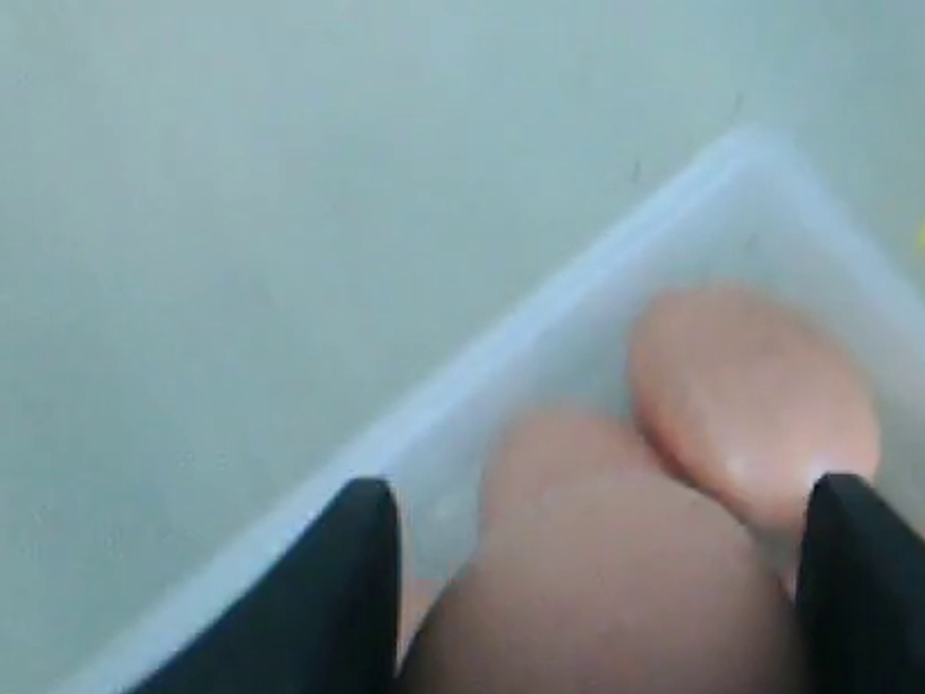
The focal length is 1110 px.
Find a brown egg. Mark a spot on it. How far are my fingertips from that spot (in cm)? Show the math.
Where the fingertips would meet: pixel (603, 557), depth ≈ 12.0 cm
Brown egg: pixel (604, 681), depth ≈ 9.2 cm
Forward = object depth − fingertip depth = 9.2 − 12.0 = -2.8 cm
Right of the fingertips ≈ 0.0 cm
Down from the fingertips ≈ 0.3 cm
Distance = √(forward² + right² + down²) = √((-2.8)² + 0.0² + 0.3²) = 2.8 cm
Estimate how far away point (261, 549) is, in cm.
25.9
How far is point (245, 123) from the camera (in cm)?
29.1
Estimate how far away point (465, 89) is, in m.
0.29
